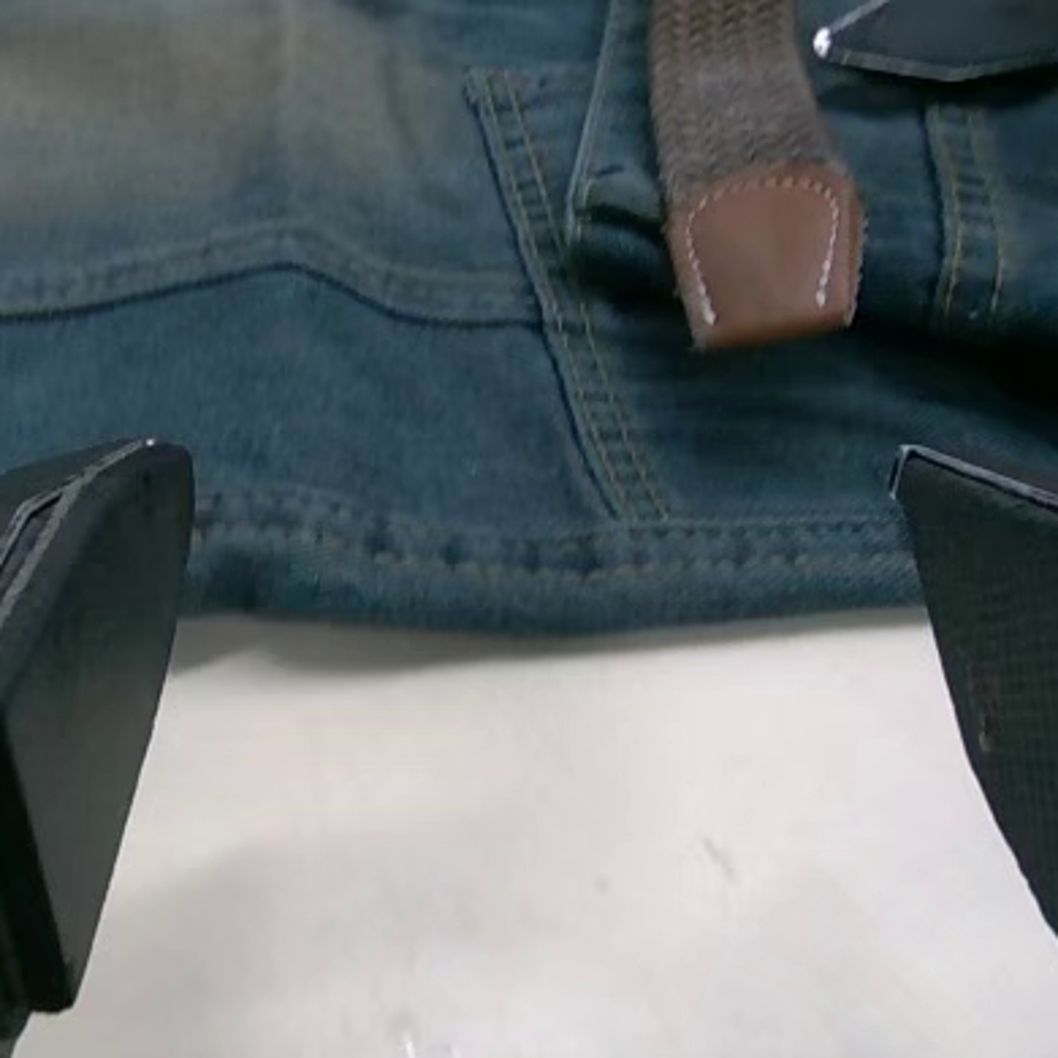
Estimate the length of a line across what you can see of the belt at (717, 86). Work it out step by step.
Real size ≈ 3.0 cm
Opposite edges: (652, 96), (805, 74)
Size in pixels = sqrt((805 - 652)^2 + (96 - 74)^2) = 155 px
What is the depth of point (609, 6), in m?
0.254
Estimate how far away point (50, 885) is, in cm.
6.5
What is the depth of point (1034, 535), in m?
0.078
